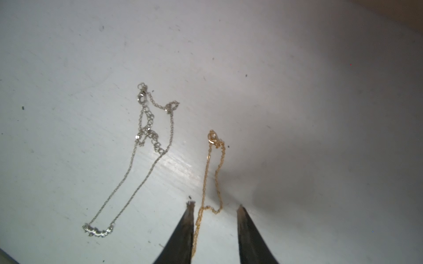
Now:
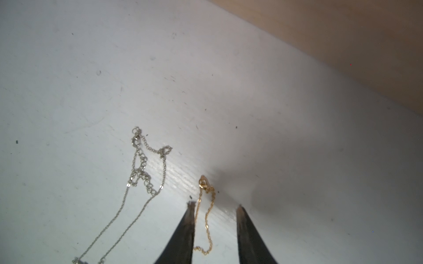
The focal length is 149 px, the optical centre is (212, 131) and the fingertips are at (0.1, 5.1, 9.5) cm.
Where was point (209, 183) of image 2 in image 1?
[219, 137]
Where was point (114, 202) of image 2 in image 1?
[122, 164]
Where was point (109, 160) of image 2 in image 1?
[115, 120]
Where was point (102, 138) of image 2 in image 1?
[107, 97]
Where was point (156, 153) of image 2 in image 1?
[162, 109]
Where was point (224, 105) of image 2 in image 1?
[233, 52]
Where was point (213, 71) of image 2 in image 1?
[220, 16]
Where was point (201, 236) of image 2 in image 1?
[211, 194]
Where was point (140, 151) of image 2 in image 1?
[146, 108]
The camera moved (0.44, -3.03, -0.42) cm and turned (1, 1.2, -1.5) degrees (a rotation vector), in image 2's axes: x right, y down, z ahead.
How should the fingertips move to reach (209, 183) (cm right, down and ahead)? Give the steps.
Match in image 1: (219, 137)
Lens distortion: small
Without the rotation = (219, 137) rotated by (-1, -1.2, 1.5) degrees = (216, 140)
Disparity in y = 140 - 183 = -43 px
Pixels from centre = 140 - 131 = 9 px
Depth = (focal length × move down - pixels from centre × move ahead) / disparity = (149 × (-3.03) - 9 × (-0.42)) / (-43) = (-451.47 - (-3.78)) / (-43) = -447.69 / (-43) = 10.4 cm
Right of the camera ≈ -0.2 cm
Down from the camera ≈ 3.4 cm
Offset = (right, down, depth) - fingertips = (-0.2, 3.4, 10.4) - (0.1, 5.1, 9.5) = (-0.3, -1.7, 0.9) cm
Is that point where the fingertips would close? no
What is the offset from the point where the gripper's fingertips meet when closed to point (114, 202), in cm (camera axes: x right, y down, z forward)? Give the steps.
Match in image 1: (122, 164)
Lens distortion: small
Without the rotation = (122, 164) rotated by (-1, -1.2, 1.5) degrees = (116, 165)
Disparity in y = 165 - 202 = -37 px
Pixels from centre = 165 - 131 = 34 px
Depth = (focal length × move down - pixels from centre × move ahead) / disparity = (149 × (-3.03) - 34 × (-0.42)) / (-37) = (-451.47 - (-14.28)) / (-37) = -437.19 / (-37) = 11.8 cm
Right of the camera ≈ -7.8 cm
Down from the camera ≈ 5.3 cm
Offset = (right, down, depth) - fingertips = (-7.8, 5.3, 11.8) - (0.1, 5.1, 9.5) = (-7.9, 0.2, 2.3) cm
Is that point where the fingertips would close? no
